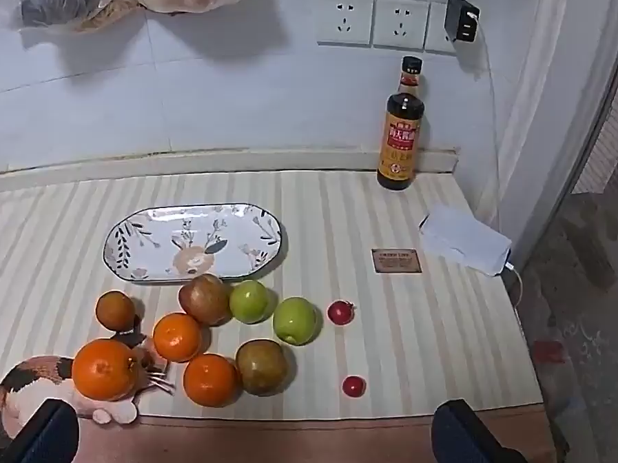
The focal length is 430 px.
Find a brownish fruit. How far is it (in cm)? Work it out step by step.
Pixel: (206, 299)
Endpoints: (186, 283), (230, 316)
Apparent size = √((230 − 186)² + (316 − 283)²) = 55 px
Real size ≈ 7.2 cm
Depth = focal length × real size ÷ apparent size = 430 × 7.2 ÷ 55 = 56.3 cm
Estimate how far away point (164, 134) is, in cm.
73.0
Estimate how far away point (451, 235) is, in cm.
63.1
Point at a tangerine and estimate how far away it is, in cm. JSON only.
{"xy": [106, 367], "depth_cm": 46.2}
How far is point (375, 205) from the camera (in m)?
0.707
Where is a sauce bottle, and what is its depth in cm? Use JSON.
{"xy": [404, 106], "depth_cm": 60.7}
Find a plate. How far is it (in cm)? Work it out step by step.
Pixel: (156, 246)
Endpoints: (104, 249), (281, 237)
Apparent size = √((281 − 104)² + (249 − 237)²) = 177 px
Real size ≈ 27.6 cm
Depth = focal length × real size ÷ apparent size = 430 × 27.6 ÷ 177 = 67.1 cm
